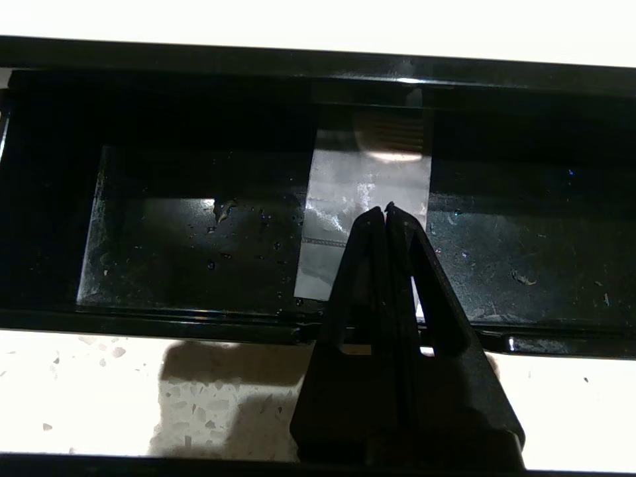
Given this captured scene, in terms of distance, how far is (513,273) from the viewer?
0.472ft

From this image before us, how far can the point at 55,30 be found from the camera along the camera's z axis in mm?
99

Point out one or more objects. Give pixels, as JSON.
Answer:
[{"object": "pulled-out drawer", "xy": [45, 311]}, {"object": "clear packet", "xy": [349, 192]}]

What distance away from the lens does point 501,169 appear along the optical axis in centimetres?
14.9

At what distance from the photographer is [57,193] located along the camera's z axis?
136 mm

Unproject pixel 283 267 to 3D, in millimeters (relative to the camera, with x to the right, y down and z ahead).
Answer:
(-11, 10, 149)

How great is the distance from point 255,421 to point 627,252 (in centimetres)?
14.1

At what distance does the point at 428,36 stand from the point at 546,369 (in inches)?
4.55

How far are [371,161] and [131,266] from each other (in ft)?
0.290

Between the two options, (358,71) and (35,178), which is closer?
(358,71)

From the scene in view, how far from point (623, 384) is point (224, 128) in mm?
160

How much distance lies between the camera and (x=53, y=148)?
13.1 centimetres

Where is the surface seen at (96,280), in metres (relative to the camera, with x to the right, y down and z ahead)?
(-0.074, 0.014, 0.150)

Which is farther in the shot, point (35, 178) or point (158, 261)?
point (158, 261)

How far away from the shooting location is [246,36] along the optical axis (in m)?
0.096

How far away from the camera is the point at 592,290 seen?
0.465 feet

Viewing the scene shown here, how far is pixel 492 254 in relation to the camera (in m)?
0.146

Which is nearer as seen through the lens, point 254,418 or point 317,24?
point 317,24
